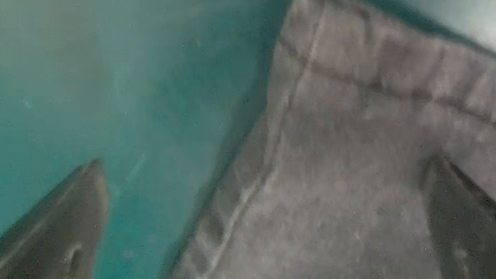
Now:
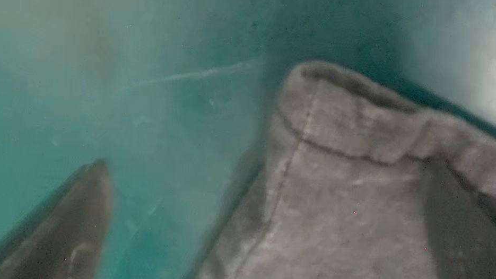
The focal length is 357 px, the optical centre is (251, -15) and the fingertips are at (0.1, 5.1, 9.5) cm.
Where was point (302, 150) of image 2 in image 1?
[307, 79]
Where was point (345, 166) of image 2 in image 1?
[353, 94]
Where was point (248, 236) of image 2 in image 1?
[248, 182]
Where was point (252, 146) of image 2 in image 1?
[250, 85]
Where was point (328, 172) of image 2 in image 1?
[334, 102]
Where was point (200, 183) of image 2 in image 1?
[191, 134]
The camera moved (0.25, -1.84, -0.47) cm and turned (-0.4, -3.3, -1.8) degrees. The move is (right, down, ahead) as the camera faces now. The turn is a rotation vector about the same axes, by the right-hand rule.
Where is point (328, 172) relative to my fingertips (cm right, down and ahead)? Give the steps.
Match in image 1: (334, 102)
Lens distortion: small, but non-square pixels can throw off triangulation
Depth ≈ 10.4 cm
Right of the camera ≈ 2.2 cm
Down from the camera ≈ 5.1 cm
Offset = (right, down, depth) − fingertips = (2.2, 5.1, 10.4) − (0.1, 5.1, 9.5) = (2.1, 0.0, 0.9) cm
Between the fingers? maybe
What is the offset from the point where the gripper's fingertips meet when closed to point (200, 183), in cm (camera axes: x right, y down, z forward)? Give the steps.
Match in image 1: (191, 134)
Lens distortion: small
Without the rotation = (191, 134) rotated by (0.4, 3.3, 1.8) degrees = (208, 128)
Parallax in y = 128 − 183 = -55 px
Pixels from centre = 128 − (-15) = 143 px
Depth = (focal length × move down − pixels from centre × move ahead) ÷ parallax = (357 × (-1.84) − 143 × (-0.47)) ÷ (-55) = (-656.88 − (-67.21)) ÷ (-55) = -589.67 ÷ (-55) = 10.7 cm
Right of the camera ≈ -1.6 cm
Down from the camera ≈ 5.5 cm
Offset = (right, down, depth) − fingertips = (-1.6, 5.5, 10.7) − (0.1, 5.1, 9.5) = (-1.7, 0.4, 1.2) cm
Between the fingers? maybe
